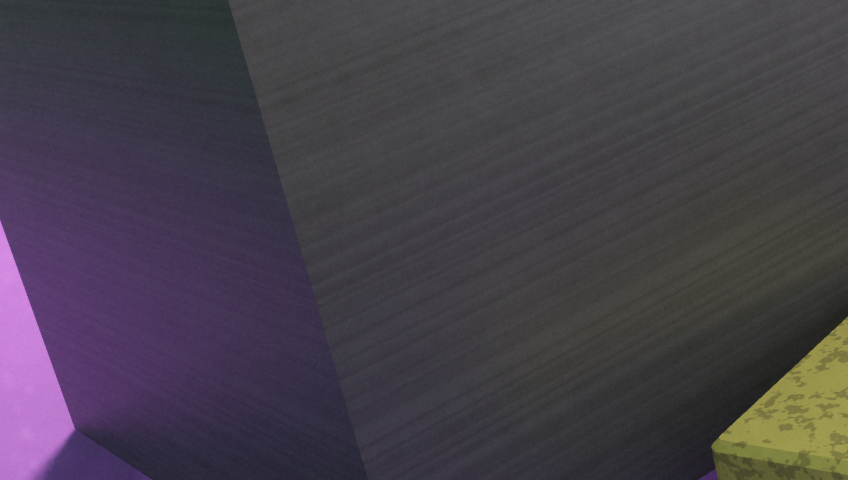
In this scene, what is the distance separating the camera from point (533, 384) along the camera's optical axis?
1.119 feet

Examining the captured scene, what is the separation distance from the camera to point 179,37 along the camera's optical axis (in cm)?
31.1

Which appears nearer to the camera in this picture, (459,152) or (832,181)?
(459,152)

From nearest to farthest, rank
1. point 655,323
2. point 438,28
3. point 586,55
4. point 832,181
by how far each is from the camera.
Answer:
point 438,28 → point 586,55 → point 655,323 → point 832,181

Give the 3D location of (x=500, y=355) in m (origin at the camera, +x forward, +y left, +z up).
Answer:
(0.335, -0.017, -0.025)

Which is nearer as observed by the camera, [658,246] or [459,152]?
[459,152]

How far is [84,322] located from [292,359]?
0.440ft

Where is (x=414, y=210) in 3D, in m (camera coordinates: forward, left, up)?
(0.317, 0.002, 0.006)

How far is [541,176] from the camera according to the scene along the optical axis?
334 millimetres

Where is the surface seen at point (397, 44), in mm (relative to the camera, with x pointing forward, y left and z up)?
(309, 5, 39)

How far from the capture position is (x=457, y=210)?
0.32 meters

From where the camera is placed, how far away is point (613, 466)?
358 mm

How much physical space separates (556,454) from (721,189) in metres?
0.07

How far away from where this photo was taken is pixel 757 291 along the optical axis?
1.235 feet

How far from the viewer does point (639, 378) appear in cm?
35.9

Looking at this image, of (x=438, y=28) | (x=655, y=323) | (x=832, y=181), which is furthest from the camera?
(x=832, y=181)

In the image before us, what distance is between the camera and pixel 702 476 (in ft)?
1.23

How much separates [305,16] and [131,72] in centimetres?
6.0

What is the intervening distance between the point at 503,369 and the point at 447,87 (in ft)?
0.21

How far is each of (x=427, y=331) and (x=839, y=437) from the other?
0.09 meters

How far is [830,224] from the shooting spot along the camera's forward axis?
387 mm

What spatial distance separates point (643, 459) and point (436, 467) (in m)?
0.06
